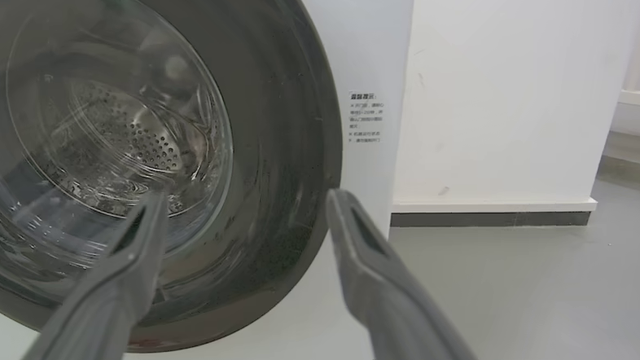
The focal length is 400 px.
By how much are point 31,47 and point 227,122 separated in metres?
0.226

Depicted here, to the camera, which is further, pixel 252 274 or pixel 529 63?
pixel 529 63

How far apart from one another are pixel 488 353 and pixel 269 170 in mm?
596

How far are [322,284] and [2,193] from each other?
1.250ft

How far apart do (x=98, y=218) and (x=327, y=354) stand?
0.331 meters

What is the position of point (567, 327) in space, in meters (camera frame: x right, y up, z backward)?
(0.443, -0.268, -0.817)

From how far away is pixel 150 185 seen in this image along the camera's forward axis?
45.7 centimetres

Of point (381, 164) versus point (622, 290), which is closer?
point (381, 164)

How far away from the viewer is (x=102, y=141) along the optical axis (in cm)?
43.3

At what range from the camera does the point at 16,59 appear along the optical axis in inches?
14.44

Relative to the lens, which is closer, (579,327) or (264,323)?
(264,323)

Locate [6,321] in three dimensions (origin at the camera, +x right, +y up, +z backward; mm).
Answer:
(-424, -195, -475)

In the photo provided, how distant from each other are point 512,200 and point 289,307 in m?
0.789

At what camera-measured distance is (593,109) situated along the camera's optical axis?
38.43 inches

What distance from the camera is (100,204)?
0.458m

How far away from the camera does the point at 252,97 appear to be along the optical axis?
0.328 m

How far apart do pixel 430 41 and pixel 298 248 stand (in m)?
0.671

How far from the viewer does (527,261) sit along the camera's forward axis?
98.9cm

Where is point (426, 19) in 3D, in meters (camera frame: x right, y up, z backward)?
(0.210, 0.325, -0.868)

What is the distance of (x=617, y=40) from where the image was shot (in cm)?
91.0

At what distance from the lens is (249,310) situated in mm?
414
